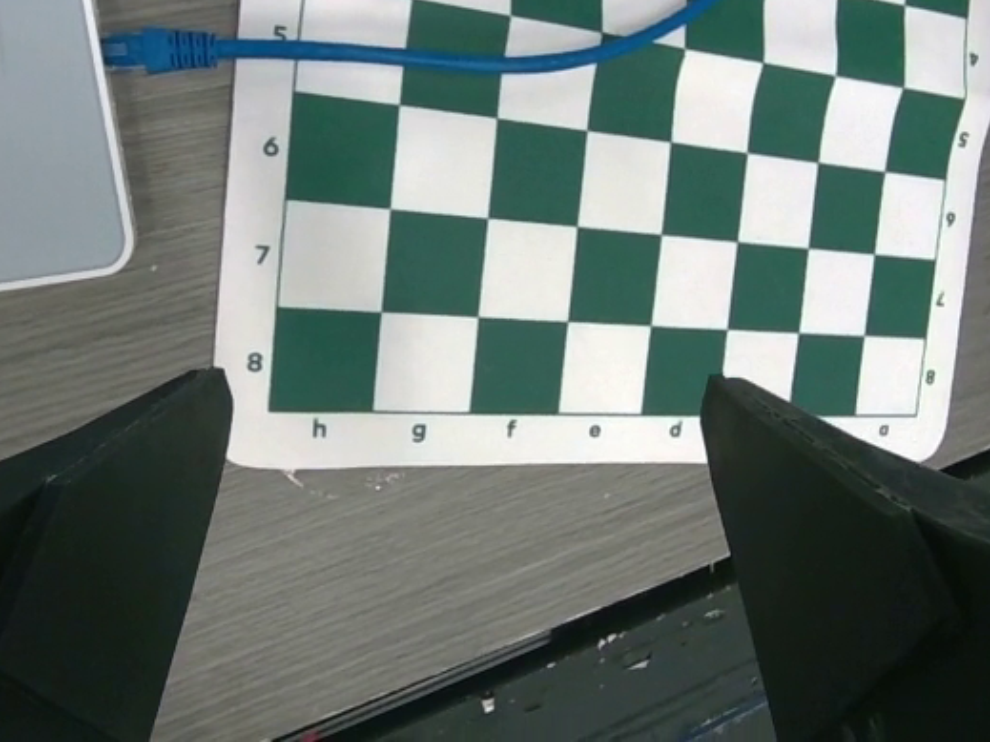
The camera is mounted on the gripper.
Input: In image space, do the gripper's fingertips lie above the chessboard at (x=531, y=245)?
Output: No.
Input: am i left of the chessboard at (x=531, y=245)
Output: Yes.
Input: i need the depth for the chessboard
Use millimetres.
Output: 314 millimeters.
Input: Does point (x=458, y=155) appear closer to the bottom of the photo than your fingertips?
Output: No.
